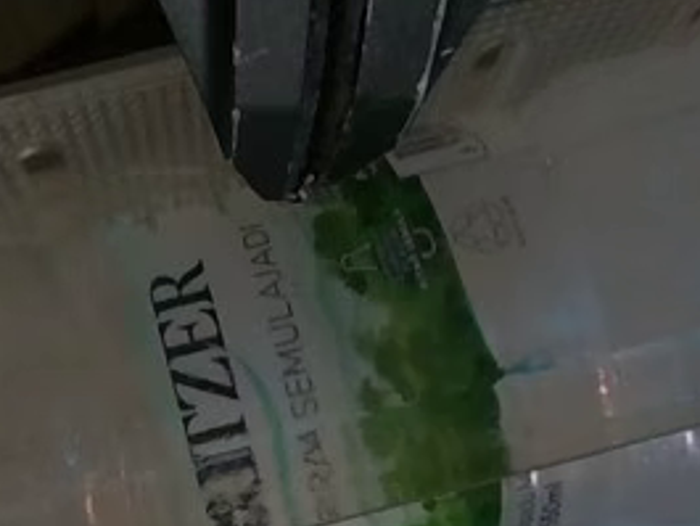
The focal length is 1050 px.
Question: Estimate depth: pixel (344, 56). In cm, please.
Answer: Roughly 8.3 cm.

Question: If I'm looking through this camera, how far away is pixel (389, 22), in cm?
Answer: I'd say 7.9 cm.

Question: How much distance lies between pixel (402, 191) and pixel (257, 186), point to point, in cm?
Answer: 2.6 cm or so.

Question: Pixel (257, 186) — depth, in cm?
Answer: I'd estimate 9.1 cm.

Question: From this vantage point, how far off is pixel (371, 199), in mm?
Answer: 113 mm from the camera.

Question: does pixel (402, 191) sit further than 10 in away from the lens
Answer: no

